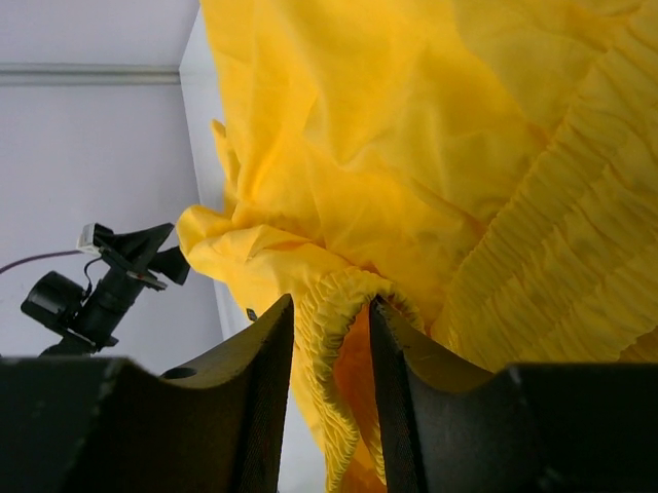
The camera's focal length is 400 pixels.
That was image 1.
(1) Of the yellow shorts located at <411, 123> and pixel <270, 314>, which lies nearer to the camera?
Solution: pixel <270, 314>
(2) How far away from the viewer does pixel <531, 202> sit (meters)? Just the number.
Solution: 0.111
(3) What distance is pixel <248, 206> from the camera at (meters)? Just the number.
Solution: 0.368
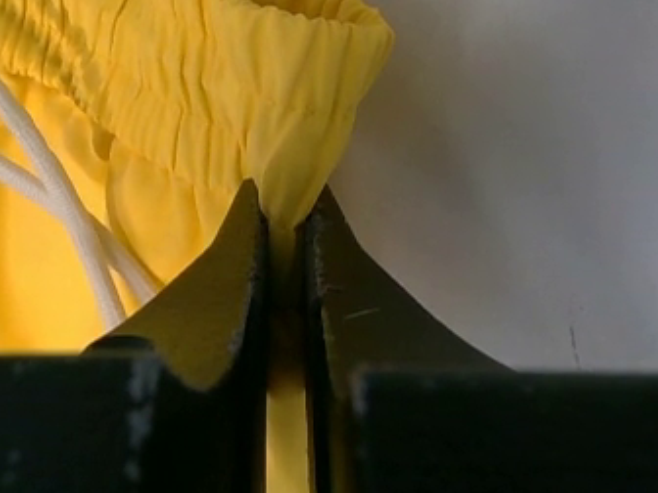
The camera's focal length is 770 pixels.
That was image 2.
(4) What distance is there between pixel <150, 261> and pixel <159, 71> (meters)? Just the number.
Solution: 0.036
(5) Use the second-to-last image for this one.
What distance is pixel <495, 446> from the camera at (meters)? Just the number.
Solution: 0.038
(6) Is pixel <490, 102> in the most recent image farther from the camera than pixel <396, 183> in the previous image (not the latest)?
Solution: No.
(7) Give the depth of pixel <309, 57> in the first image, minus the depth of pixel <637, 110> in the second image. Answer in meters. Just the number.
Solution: 0.046
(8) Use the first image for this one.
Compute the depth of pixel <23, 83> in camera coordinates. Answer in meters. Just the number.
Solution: 0.694
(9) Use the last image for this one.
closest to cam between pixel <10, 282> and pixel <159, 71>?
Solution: pixel <159, 71>
